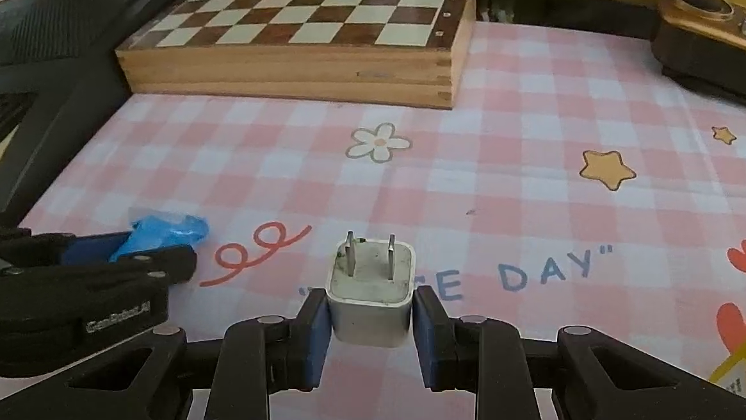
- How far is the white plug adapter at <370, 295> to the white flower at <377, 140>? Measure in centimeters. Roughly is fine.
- 18cm
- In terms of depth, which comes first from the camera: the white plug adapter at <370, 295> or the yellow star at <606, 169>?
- the white plug adapter
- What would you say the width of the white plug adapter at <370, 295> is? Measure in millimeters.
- 23mm
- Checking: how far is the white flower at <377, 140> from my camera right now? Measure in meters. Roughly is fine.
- 0.30m
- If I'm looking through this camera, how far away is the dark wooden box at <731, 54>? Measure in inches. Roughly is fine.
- 11in
